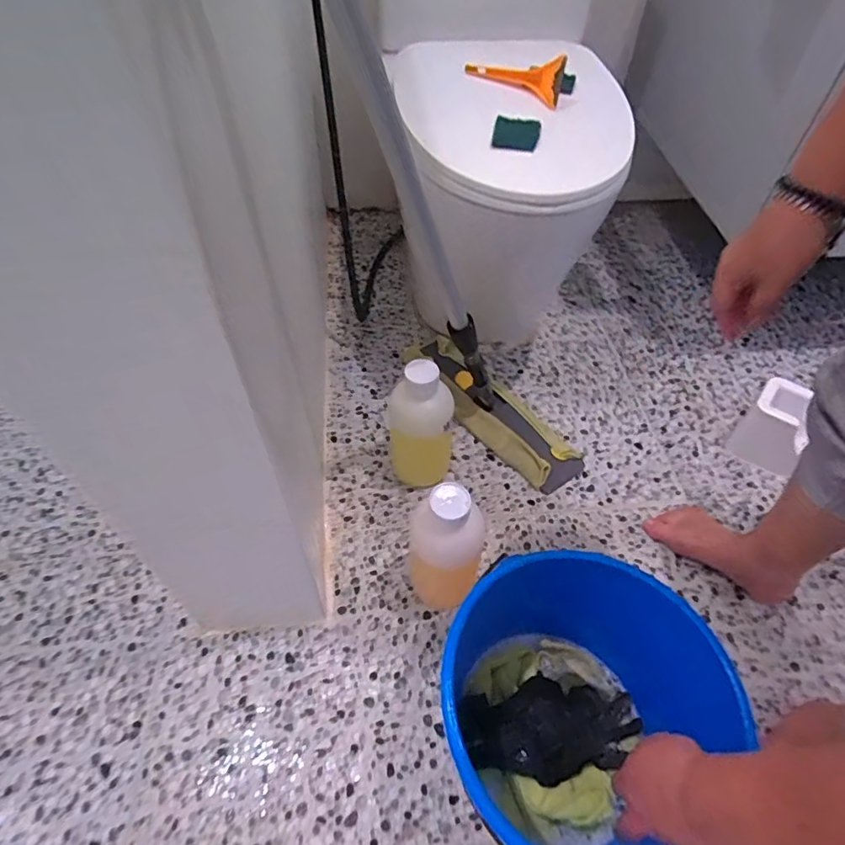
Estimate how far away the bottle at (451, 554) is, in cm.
68.9
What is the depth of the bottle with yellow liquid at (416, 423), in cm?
82.2
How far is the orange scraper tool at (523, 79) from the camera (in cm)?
76.5
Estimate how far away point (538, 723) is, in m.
0.580
